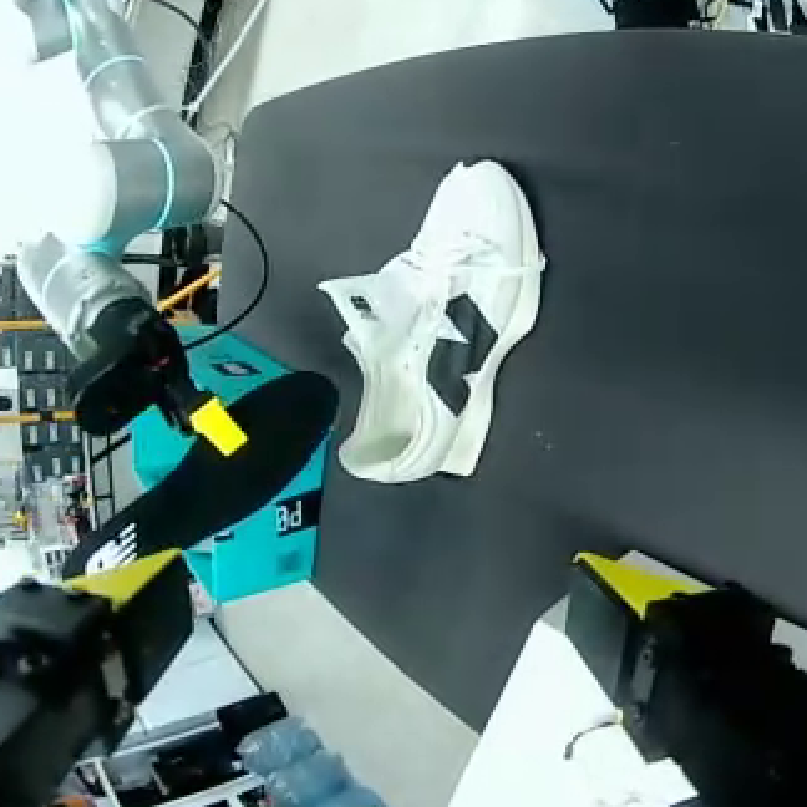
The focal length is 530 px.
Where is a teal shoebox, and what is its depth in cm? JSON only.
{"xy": [270, 551], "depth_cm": 66.2}
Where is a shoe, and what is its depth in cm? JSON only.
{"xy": [437, 322], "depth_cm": 40.3}
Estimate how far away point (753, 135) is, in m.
0.262
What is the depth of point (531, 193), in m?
0.413
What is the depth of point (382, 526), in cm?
59.9
